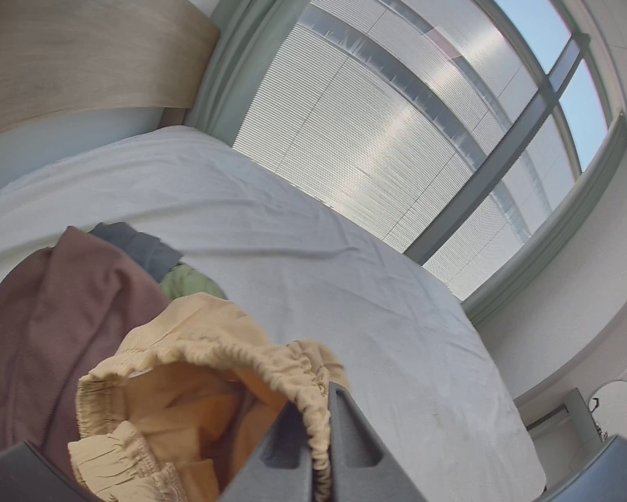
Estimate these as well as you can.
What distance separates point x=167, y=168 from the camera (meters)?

0.500

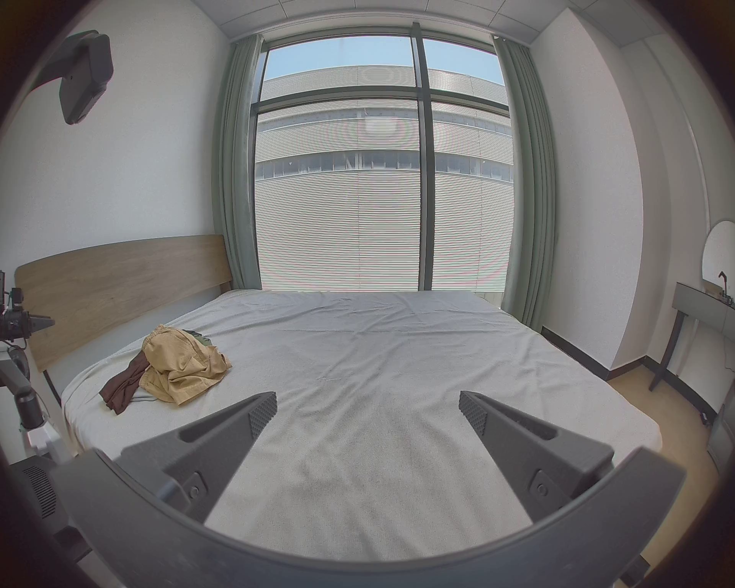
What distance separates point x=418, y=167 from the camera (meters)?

1.372

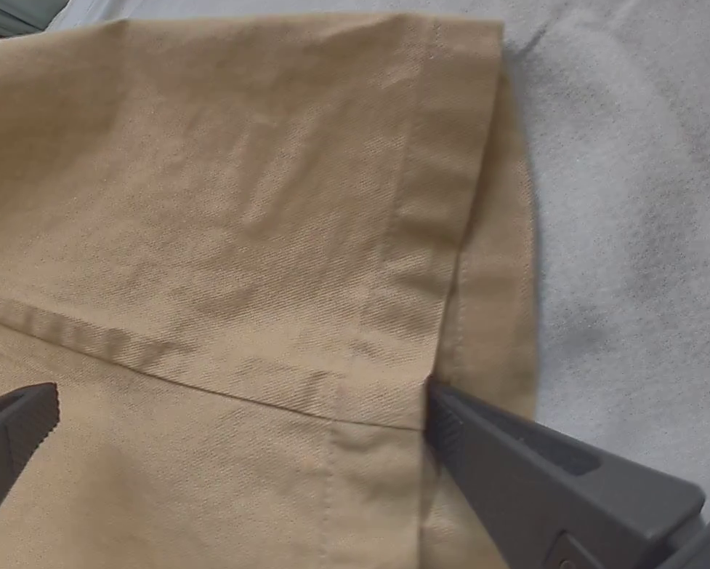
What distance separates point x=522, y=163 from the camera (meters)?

0.096

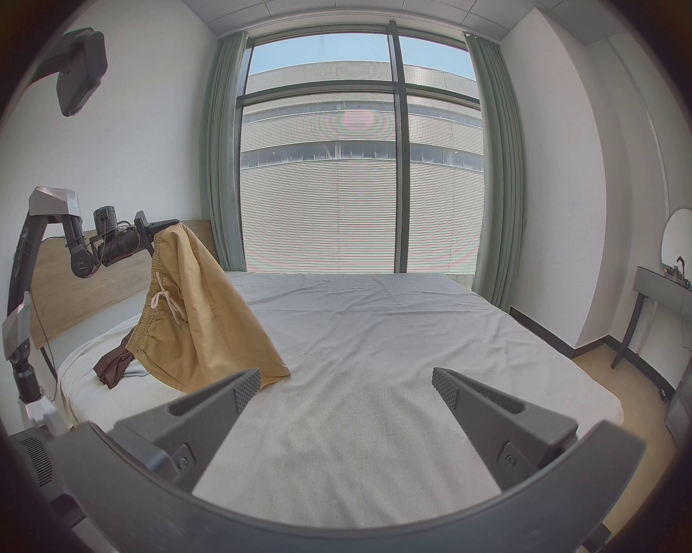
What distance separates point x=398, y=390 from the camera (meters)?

0.396

